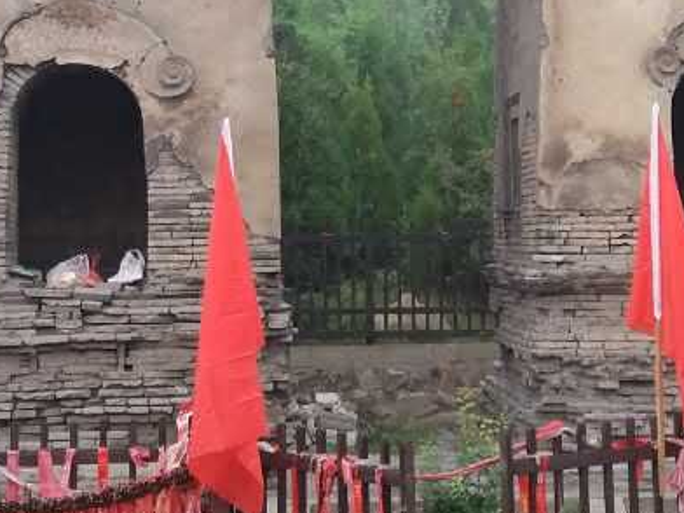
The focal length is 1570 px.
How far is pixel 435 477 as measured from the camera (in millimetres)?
7347

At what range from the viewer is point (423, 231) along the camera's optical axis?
53.4ft

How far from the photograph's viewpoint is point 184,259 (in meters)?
10.4

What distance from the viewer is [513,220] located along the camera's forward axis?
12.1m

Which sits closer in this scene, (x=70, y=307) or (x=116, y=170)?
(x=70, y=307)

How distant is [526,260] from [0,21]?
3959 millimetres

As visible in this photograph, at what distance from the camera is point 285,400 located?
10594 mm

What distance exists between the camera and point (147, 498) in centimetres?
708

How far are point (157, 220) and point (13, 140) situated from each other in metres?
1.16

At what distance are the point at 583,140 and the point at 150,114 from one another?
9.69 feet

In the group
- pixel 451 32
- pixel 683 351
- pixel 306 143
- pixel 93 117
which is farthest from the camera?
pixel 451 32

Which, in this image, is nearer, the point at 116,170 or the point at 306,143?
the point at 116,170

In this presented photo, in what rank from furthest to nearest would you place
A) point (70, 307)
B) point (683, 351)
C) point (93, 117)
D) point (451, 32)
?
point (451, 32) → point (93, 117) → point (70, 307) → point (683, 351)

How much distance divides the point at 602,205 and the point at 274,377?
2524mm

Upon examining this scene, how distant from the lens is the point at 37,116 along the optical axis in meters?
13.6

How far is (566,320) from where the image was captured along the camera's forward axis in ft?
35.4

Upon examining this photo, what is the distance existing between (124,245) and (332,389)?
7.38ft

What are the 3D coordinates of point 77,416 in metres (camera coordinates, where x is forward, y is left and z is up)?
(10.40, 1.71, -1.02)

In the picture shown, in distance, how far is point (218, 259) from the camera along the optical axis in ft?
22.4

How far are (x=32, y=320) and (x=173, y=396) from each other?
3.43ft

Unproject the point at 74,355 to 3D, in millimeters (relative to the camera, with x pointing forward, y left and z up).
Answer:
(10458, 1749, -635)

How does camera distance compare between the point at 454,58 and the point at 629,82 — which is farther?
the point at 454,58

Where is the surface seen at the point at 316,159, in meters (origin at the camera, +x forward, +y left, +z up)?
(17.93, 0.29, 1.11)
